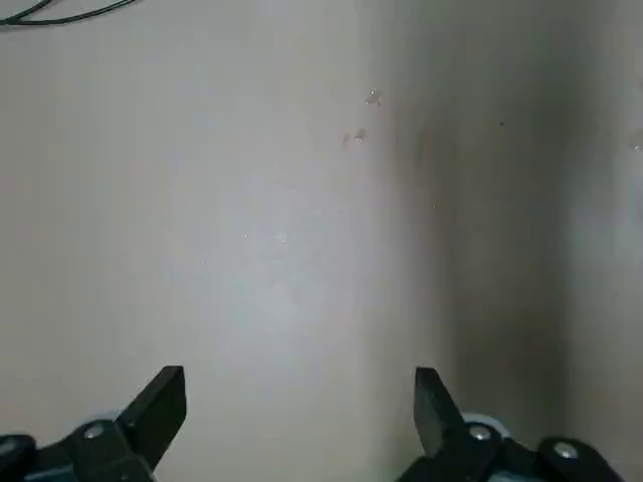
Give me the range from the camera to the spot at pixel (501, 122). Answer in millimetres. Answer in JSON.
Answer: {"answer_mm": 529}
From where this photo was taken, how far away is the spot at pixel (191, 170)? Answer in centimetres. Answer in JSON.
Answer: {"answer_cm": 56.7}
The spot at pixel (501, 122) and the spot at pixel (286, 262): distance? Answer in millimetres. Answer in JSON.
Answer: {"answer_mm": 361}
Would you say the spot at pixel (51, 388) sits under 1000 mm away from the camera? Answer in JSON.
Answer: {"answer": true}
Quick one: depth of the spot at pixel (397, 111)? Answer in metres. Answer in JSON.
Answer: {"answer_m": 0.533}
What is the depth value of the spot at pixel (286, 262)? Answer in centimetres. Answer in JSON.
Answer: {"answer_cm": 58.9}
